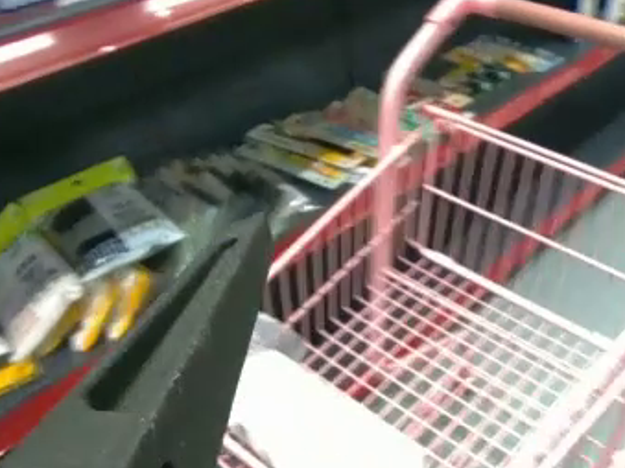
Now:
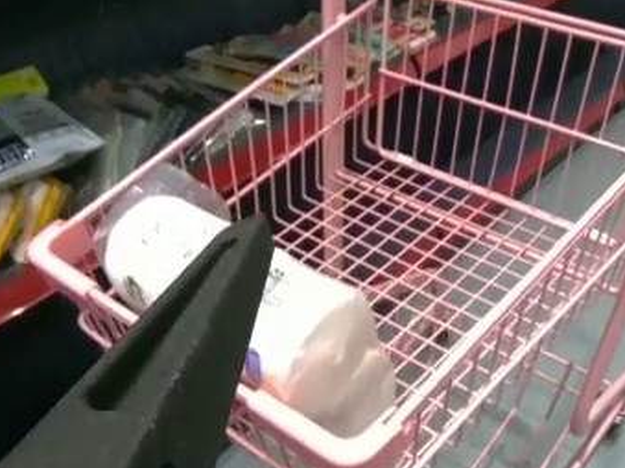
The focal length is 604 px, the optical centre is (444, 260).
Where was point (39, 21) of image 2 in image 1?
[127, 114]
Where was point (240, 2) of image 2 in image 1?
[297, 84]
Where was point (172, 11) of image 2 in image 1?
[238, 97]
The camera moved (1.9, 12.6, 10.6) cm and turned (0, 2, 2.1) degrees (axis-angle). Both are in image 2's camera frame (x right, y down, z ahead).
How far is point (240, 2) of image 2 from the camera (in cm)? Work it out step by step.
Match in image 1: (297, 84)
Lens distortion: small
Corrected for the turn = (297, 84) rotated by (0, -2, -2.1) degrees = (268, 88)
Parallax in y = 88 − 2 = 86 px
Pixels from centre = 88 − 260 = -172 px
Depth = (focal length × move down − pixels from centre × move ahead) ÷ parallax = (604 × 12.6 − (-172) × 10.6) ÷ 86 = (7610.4 − (-1823.2)) ÷ 86 = 9433.6 ÷ 86 = 109.7 cm
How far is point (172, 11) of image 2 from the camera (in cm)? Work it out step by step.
Match in image 1: (238, 97)
Lens distortion: small
Corrected for the turn = (238, 97) rotated by (0, -2, -2.1) degrees = (208, 103)
Parallax in y = 103 − 11 = 92 px
Pixels from centre = 103 − 260 = -157 px
Depth = (focal length × move down − pixels from centre × move ahead) ÷ parallax = (604 × 12.6 − (-157) × 10.6) ÷ 92 = (7610.4 − (-1664.2)) ÷ 92 = 9274.6 ÷ 92 = 100.8 cm
